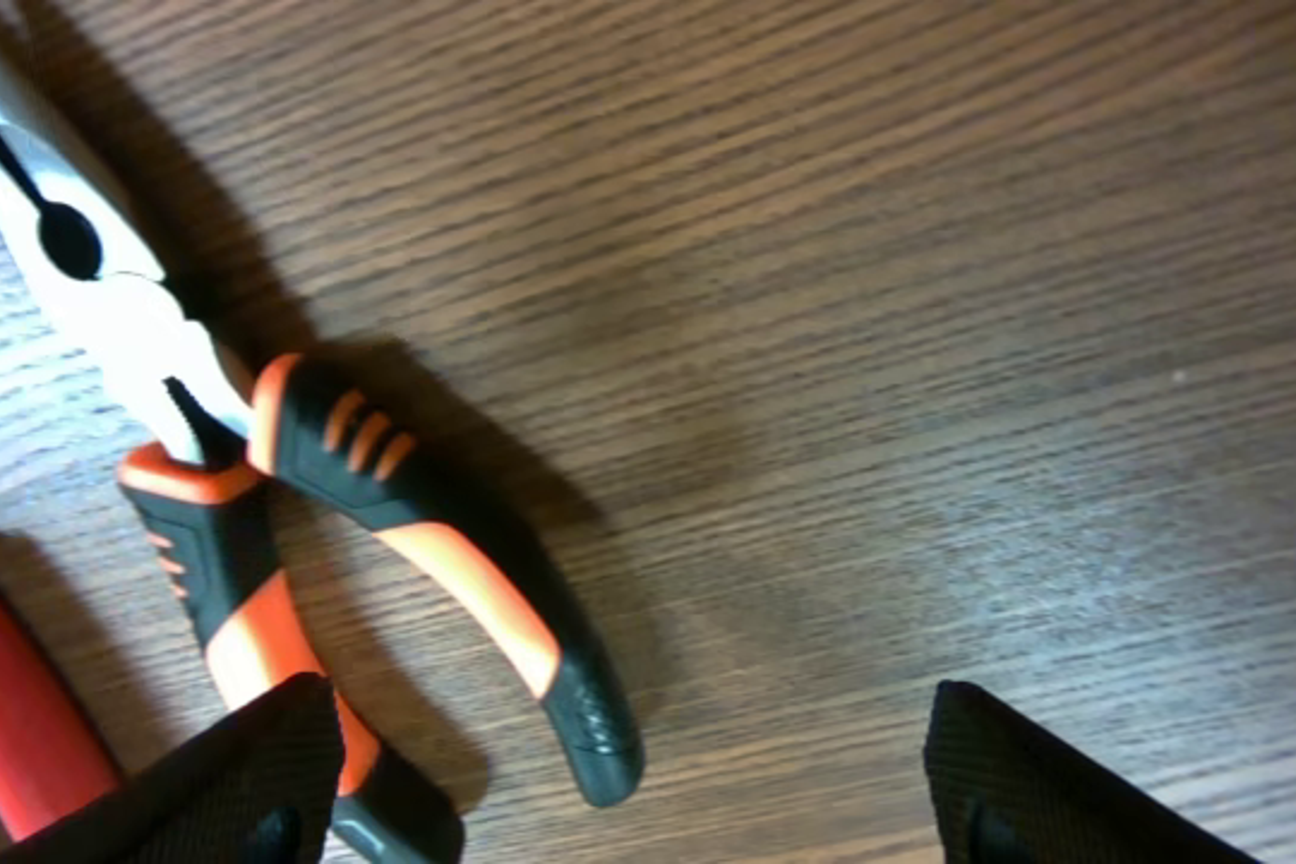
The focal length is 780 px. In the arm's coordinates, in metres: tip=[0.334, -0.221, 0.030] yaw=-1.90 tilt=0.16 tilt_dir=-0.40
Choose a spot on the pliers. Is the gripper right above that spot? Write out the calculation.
Pliers: at (286, 423)
Going straight down, the gripper lands at: (630, 566)
Offset right in the image ≈ -0.050 m
Offset up in the image ≈ 0.029 m
Image right, in the arm's axes = (cos(yaw), sin(yaw)) = (cos(-1.90), sin(-1.90)) = (-0.323, -0.946)
Image up, in the arm's axes = (-sin(yaw), cos(yaw)) = (0.946, -0.323)
Move = offset right × image right + offset up × image up = -0.050 × (-0.323, -0.946) + 0.029 × (0.946, -0.323) = (0.044, 0.038) m
New position = tip + move = (0.334, -0.221) + (0.044, 0.038) = (0.378, -0.183) m
Distance to move = √(0.044² + 0.038²) = 0.058 m
Lined up (within 0.02 m)? 0.058 ≥ 0.02, so no
